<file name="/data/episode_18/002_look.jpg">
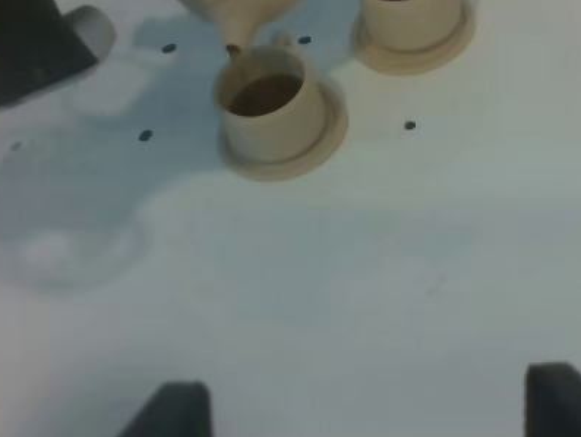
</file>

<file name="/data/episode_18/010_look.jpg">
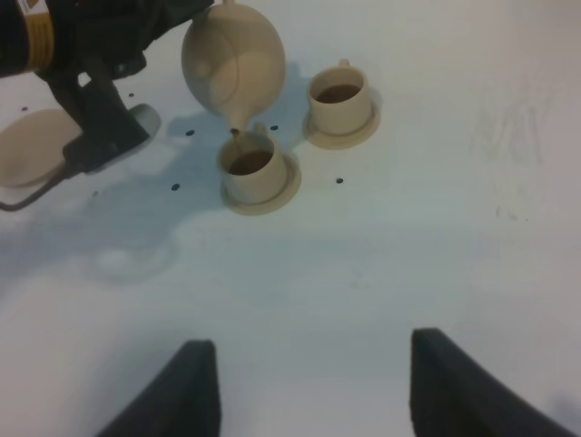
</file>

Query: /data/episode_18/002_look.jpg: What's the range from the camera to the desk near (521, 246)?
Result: ~0.396 m
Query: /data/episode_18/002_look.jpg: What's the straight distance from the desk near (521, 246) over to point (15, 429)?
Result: ~0.243 m
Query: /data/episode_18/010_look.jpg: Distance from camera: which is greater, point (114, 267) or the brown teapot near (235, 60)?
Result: point (114, 267)
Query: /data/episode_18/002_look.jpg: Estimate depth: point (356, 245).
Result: ~0.422 m
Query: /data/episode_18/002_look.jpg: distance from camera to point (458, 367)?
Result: ~0.370 m
